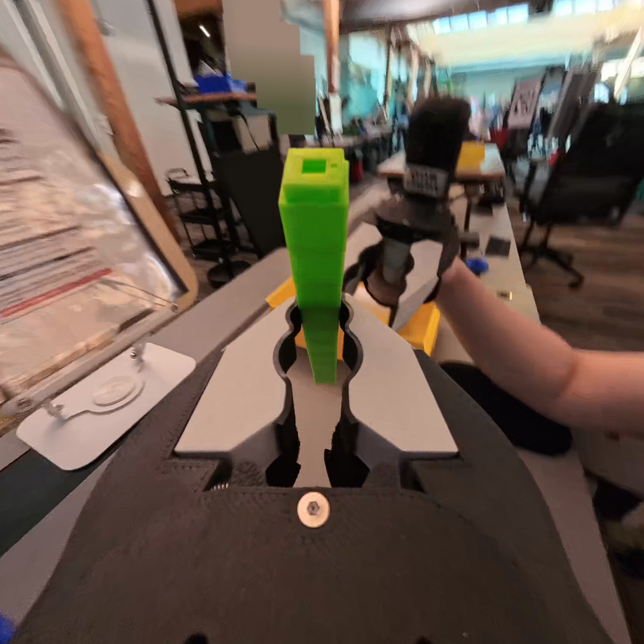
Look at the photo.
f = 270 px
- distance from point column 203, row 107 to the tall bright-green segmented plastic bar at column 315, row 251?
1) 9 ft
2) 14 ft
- 1) 9 ft
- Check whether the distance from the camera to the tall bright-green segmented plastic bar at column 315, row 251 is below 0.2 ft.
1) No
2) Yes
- 1) No
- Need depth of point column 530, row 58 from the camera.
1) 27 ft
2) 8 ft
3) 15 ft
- 3) 15 ft
